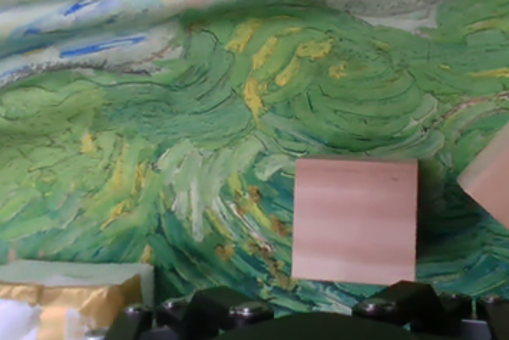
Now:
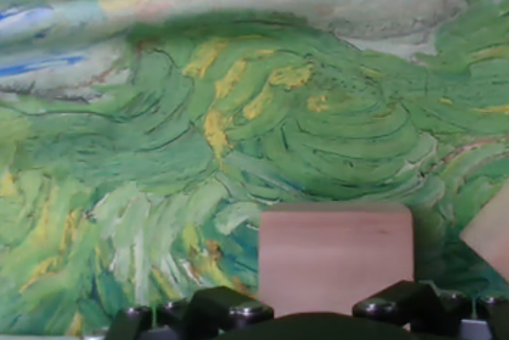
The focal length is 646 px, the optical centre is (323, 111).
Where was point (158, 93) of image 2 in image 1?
[206, 66]
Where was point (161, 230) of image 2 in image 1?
[211, 178]
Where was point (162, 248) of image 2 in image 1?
[213, 192]
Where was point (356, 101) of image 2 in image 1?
[369, 68]
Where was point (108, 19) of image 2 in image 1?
[164, 6]
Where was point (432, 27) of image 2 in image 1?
[433, 5]
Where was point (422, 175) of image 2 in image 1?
[425, 130]
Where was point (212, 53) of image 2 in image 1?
[249, 32]
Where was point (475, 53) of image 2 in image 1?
[470, 26]
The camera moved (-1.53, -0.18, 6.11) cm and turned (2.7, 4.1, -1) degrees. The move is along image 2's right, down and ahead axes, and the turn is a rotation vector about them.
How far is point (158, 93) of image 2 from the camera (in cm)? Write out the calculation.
Same point in image 1: (206, 66)
Lens distortion: small
With the camera's turn undone = (206, 66) rotated by (-2.7, -4.1, 1) degrees = (158, 94)
Disparity in y = 94 − 93 = 1 px, too small to triangulate
Depth by eye ≈ 31.7 cm
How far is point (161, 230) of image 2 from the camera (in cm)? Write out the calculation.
Same point in image 1: (211, 178)
Lens distortion: small
With the camera's turn undone = (211, 178) rotated by (-2.7, -4.1, 1) degrees = (160, 208)
Disparity in y = 208 − 230 = -22 px
Pixels from centre = 208 − 111 = 97 px
Depth = (focal length × move down − pixels from centre × move ahead) ÷ disparity = (646 × (-0.18) − 97 × 6.11) ÷ (-22) = (-116.28 − 592.67) ÷ (-22) = -708.95 ÷ (-22) = 32.2 cm
